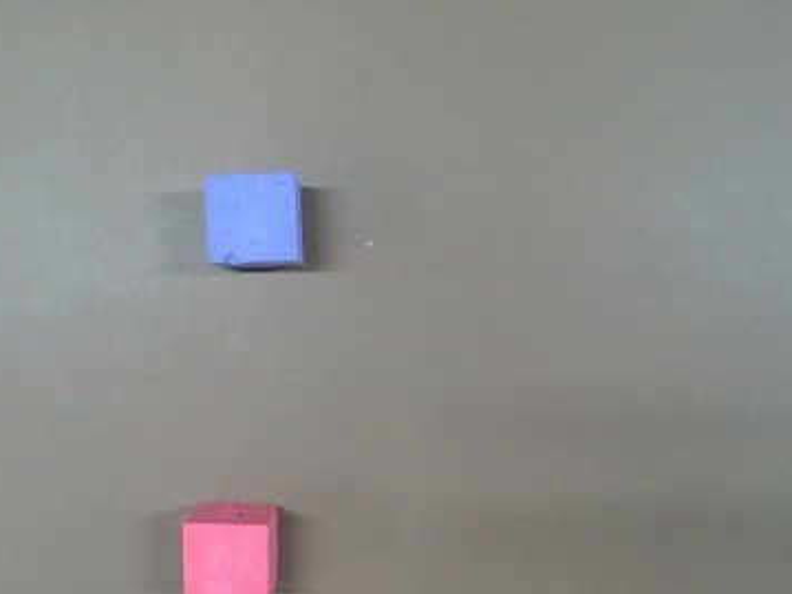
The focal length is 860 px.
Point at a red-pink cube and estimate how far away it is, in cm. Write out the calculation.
Location: (228, 557)
Opposite edges: (182, 554), (279, 554)
Span in pixels = 279 − 182 = 97 px
True span ≈ 6.8 cm
Depth = focal length × true span ÷ span in pixels = 860 × 6.8 ÷ 97 = 60.3 cm
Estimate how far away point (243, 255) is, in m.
0.573
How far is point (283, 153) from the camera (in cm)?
62.2
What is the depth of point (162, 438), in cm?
64.5
